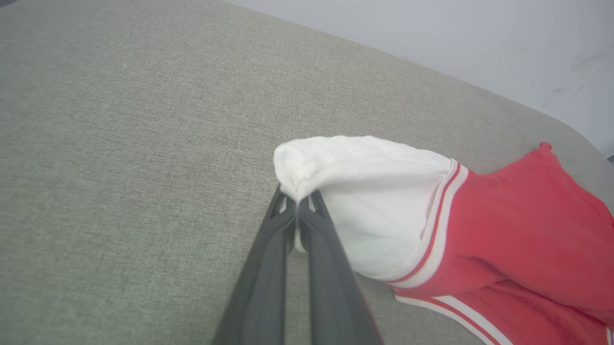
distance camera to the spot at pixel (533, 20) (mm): 521
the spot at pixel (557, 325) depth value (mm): 182
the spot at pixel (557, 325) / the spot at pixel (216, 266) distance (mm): 279
